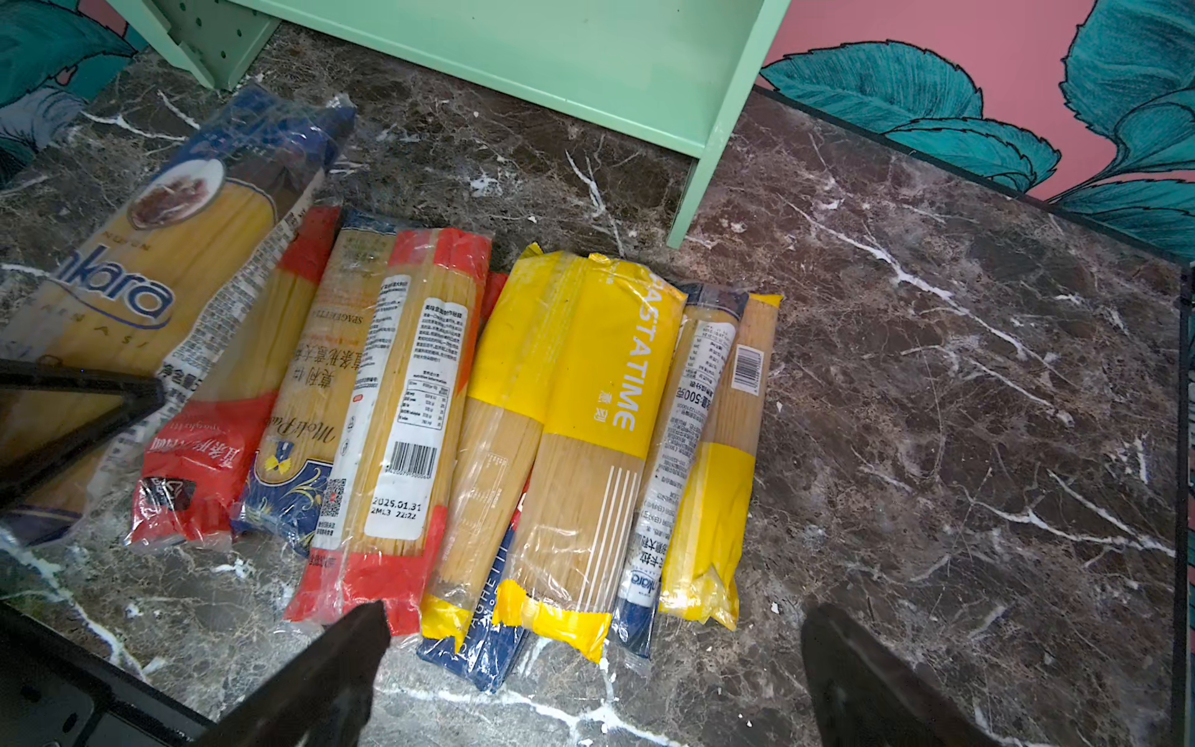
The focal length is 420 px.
[request] gripper aperture needed for the white label at [396, 520]?
[reply] ~1.3in
[request] distance camera the yellow-ended pack at [699, 595]
[reply] ~11.9in
